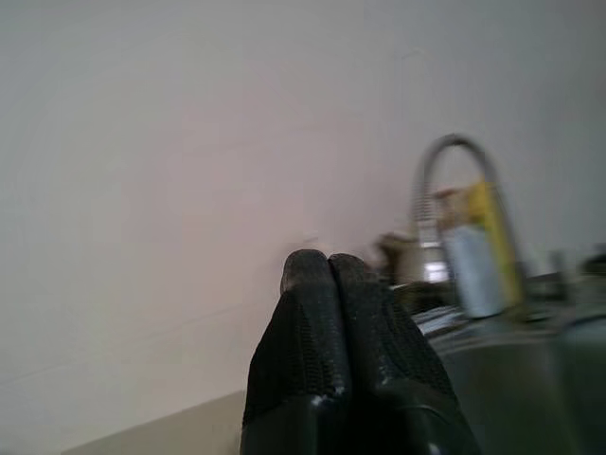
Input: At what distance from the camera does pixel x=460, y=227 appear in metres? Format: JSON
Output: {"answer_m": 0.549}
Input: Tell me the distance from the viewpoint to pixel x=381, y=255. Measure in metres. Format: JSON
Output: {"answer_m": 0.557}
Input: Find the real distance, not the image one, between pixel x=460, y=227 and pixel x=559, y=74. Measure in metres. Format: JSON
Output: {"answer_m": 0.480}
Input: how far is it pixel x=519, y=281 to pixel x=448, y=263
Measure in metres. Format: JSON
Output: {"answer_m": 0.100}
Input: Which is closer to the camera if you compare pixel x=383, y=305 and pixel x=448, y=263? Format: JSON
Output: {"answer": "pixel x=383, y=305"}
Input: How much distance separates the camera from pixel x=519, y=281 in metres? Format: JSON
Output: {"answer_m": 0.538}
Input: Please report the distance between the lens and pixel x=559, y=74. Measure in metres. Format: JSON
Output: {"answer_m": 0.772}
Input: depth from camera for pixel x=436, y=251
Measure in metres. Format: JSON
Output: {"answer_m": 0.566}
